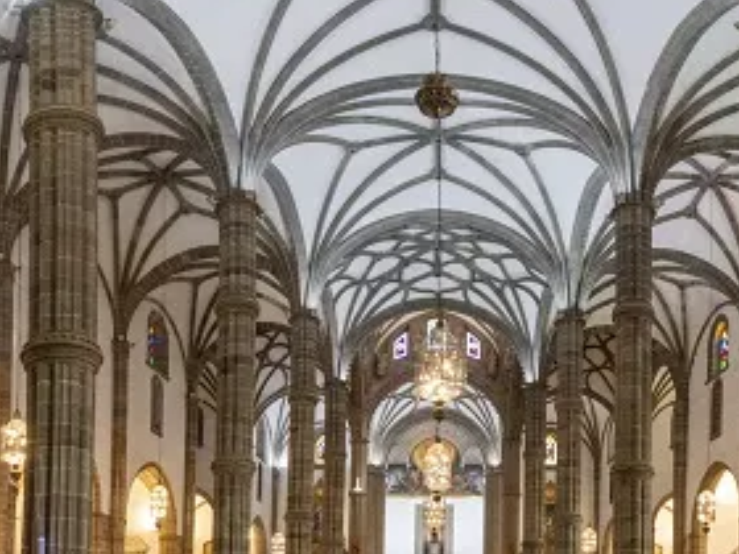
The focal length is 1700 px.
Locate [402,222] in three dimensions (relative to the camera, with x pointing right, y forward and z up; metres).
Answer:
(0.81, 41.87, 1.33)

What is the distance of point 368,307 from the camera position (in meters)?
51.2

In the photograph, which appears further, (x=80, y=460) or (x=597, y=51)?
(x=597, y=51)

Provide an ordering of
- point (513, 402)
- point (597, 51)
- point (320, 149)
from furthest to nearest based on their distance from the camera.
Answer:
point (513, 402) > point (320, 149) > point (597, 51)

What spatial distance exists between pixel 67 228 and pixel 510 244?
2254 centimetres

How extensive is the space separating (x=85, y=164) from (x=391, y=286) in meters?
31.0

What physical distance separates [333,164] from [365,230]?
348 centimetres

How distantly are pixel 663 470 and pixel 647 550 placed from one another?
23170mm

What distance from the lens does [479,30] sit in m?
29.1

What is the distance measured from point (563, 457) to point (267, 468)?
29.1 meters

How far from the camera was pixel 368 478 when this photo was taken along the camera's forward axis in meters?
68.6

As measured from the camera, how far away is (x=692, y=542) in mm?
46706

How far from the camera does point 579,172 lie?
37.4 m

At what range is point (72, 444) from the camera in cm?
1966

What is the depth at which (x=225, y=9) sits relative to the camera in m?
27.4

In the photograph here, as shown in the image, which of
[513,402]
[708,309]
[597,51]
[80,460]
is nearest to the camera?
[80,460]

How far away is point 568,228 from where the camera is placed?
39204mm

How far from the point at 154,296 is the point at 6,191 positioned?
40.0ft

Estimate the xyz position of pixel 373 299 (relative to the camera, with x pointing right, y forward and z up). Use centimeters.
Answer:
(12, 5113, -67)

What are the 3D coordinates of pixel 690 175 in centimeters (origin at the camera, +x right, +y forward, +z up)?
(712, 3775, 226)

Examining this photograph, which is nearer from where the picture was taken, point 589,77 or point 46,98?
point 46,98

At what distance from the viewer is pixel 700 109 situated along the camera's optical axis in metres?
29.9
